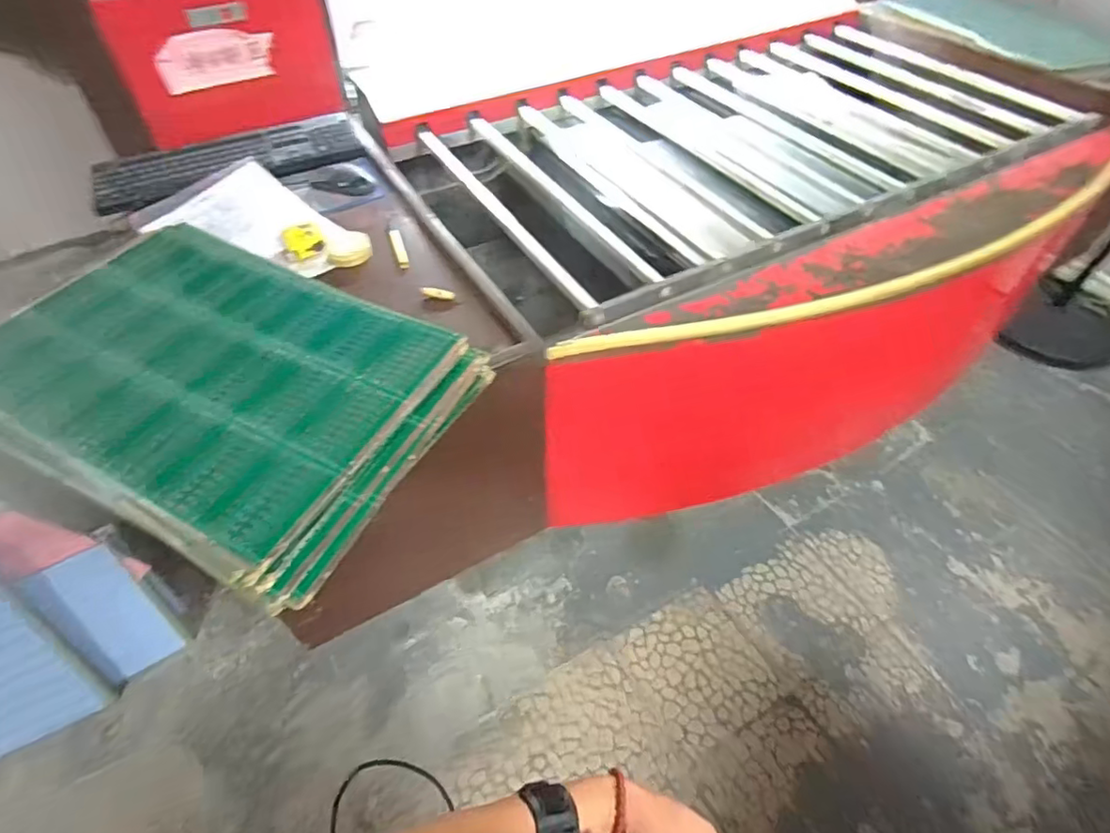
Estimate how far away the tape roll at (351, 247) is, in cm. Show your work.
Opposite edges: (325, 250), (373, 250)
Actual size ≈ 7.3 cm
Size in the image = 373 - 325 = 48 px
Focal length ≈ 600 px
Depth = focal length * actual size / size in the image = 600 * 7.3 / 48 = 91.2 cm
